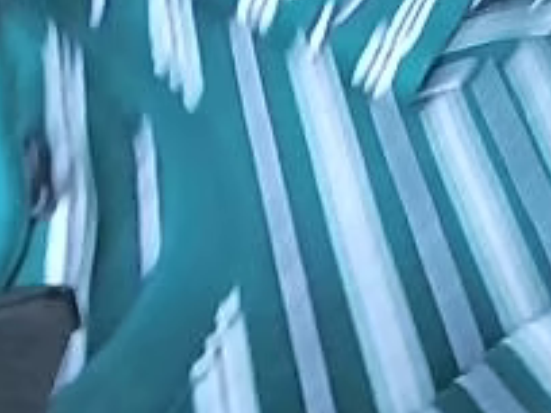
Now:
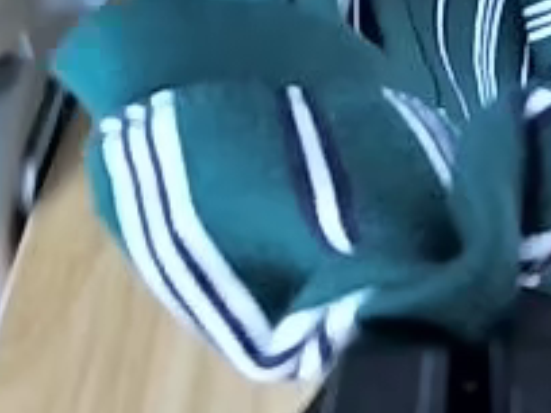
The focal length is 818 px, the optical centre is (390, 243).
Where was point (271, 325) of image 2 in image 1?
moved
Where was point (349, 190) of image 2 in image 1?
moved
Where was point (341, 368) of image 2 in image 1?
on the gripper
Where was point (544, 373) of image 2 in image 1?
on the gripper
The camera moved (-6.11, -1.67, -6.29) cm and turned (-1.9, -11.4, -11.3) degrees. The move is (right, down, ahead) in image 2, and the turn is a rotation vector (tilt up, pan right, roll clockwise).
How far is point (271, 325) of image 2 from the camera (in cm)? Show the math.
In image 1: it moved, so can't triangulate
Depth ~ 8.8 cm
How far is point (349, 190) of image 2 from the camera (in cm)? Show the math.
In image 1: it moved, so can't triangulate
Depth ~ 9.5 cm
